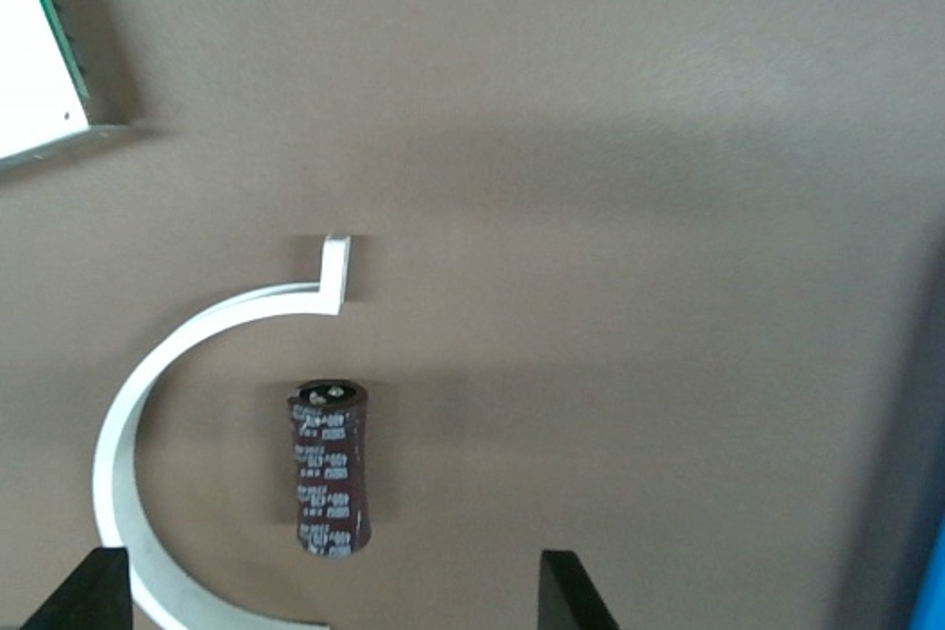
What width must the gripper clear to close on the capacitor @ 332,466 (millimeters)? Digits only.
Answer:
25
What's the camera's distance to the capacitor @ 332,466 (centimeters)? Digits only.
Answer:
25.2
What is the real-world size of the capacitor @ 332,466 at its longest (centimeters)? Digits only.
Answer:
6.6
